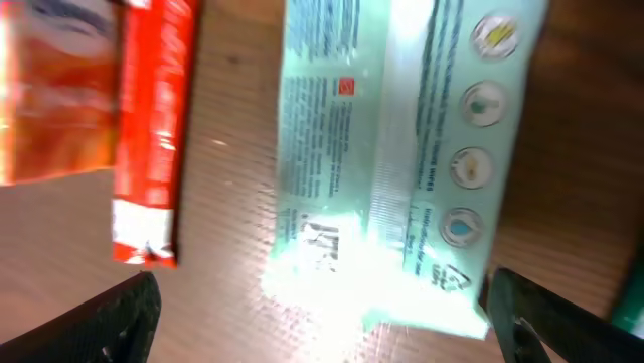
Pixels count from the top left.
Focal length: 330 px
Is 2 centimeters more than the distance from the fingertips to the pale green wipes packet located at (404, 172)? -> nope
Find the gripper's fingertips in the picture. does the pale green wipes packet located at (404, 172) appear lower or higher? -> higher
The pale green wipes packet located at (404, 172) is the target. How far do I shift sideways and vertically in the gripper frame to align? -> 2.7 centimeters to the right, 3.0 centimeters up
